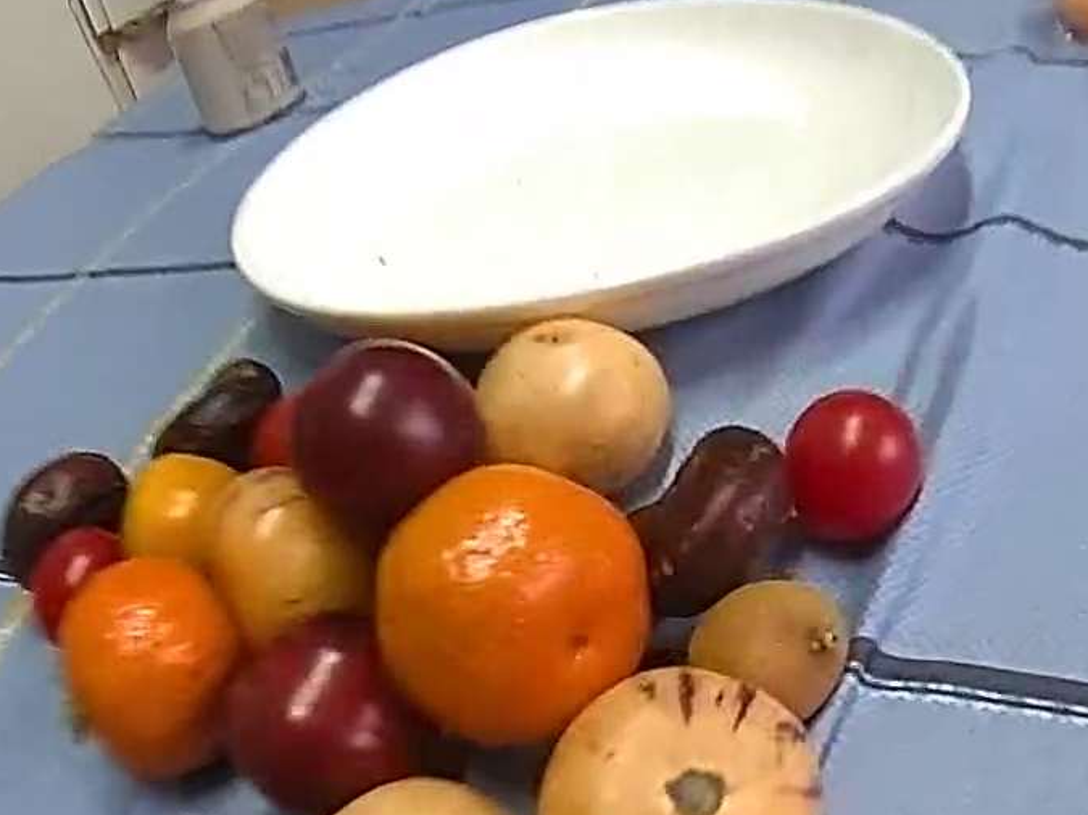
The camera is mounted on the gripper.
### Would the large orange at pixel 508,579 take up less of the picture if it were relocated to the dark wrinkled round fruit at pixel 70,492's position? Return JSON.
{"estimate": "yes"}

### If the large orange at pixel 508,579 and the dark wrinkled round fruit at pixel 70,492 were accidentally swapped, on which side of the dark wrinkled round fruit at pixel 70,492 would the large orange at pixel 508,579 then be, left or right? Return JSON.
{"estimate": "left"}

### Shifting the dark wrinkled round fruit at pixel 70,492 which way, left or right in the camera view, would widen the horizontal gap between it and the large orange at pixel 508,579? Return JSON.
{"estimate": "left"}

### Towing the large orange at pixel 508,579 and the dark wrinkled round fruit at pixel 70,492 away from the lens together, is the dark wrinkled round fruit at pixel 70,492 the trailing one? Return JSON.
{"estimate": "no"}

